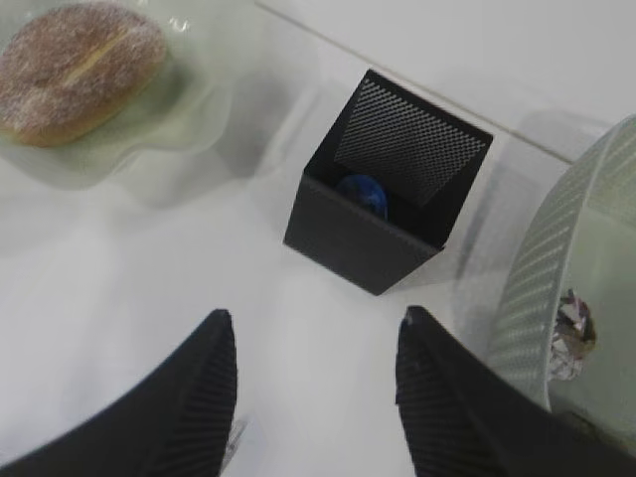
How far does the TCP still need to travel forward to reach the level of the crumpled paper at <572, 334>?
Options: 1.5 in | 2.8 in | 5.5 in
5.5 in
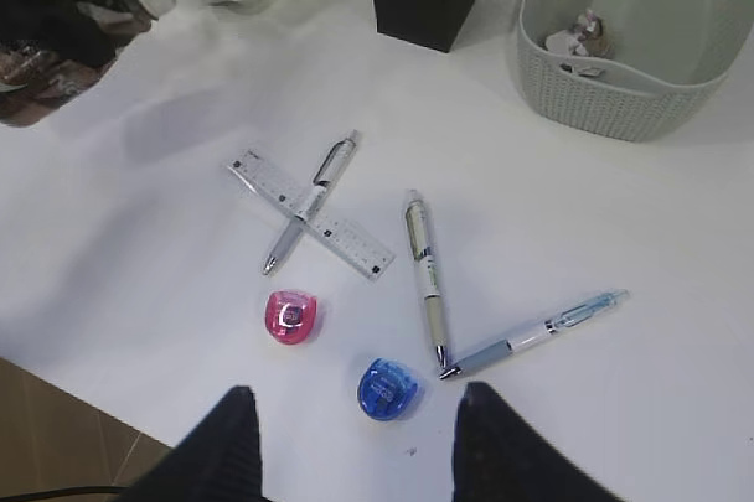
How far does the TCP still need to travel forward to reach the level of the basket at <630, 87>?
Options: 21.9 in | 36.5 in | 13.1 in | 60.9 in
13.1 in
